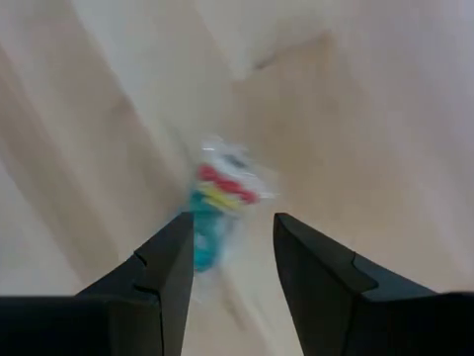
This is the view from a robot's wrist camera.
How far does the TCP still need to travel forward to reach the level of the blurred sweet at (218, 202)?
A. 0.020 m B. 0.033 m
B.
